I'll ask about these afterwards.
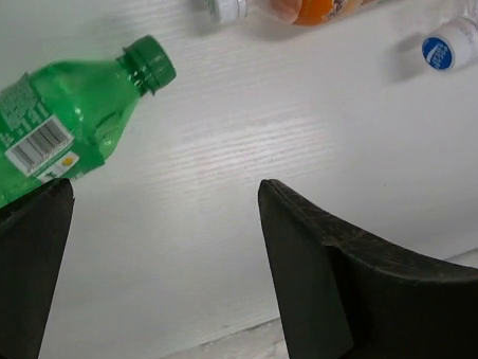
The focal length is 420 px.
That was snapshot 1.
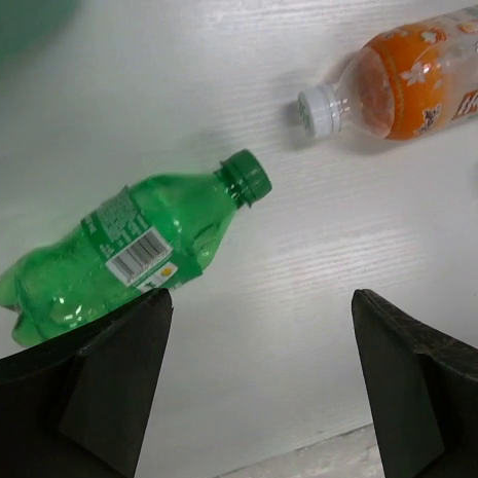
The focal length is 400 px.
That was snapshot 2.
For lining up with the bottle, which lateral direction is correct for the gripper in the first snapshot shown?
left
